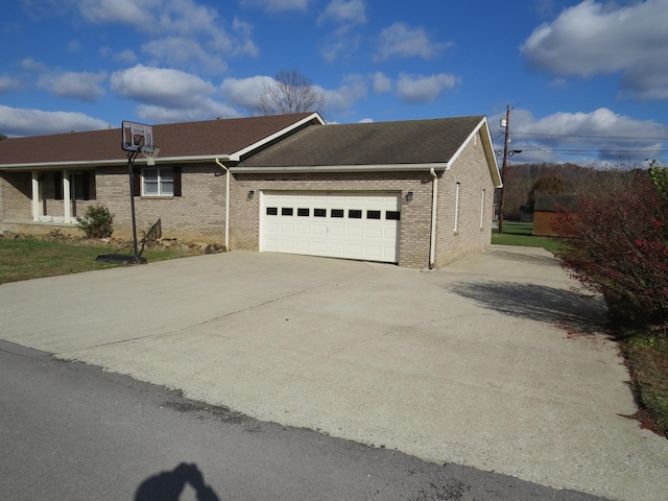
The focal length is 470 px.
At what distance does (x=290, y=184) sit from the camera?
1509 cm

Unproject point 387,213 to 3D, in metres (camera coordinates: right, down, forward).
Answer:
(1.59, -1.10, 13.80)

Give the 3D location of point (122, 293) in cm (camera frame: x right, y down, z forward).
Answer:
(-413, 85, 911)

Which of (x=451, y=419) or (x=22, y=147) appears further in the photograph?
(x=22, y=147)

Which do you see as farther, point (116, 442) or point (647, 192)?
point (647, 192)

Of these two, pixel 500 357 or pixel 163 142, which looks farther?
pixel 163 142

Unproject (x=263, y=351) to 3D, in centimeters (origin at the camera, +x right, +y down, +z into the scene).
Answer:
(-88, 125, 580)

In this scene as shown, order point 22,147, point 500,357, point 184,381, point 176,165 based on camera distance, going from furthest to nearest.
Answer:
1. point 22,147
2. point 176,165
3. point 500,357
4. point 184,381

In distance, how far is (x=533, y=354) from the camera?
5.95 meters

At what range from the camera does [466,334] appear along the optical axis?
6762 millimetres

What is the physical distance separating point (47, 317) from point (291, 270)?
6.07 m

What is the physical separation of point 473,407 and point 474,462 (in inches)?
37.7

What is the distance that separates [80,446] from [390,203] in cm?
1115

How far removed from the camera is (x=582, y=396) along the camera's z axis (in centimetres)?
467

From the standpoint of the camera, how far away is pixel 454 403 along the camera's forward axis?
14.4 feet

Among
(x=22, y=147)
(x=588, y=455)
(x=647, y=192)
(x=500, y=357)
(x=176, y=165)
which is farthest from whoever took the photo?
(x=22, y=147)

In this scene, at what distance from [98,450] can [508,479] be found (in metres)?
2.94

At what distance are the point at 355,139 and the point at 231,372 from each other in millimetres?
13016

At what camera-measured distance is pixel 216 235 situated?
644 inches

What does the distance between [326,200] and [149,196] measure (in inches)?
291

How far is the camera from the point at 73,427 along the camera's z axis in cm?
377

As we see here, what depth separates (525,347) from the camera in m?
6.25

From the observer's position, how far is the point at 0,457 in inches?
130
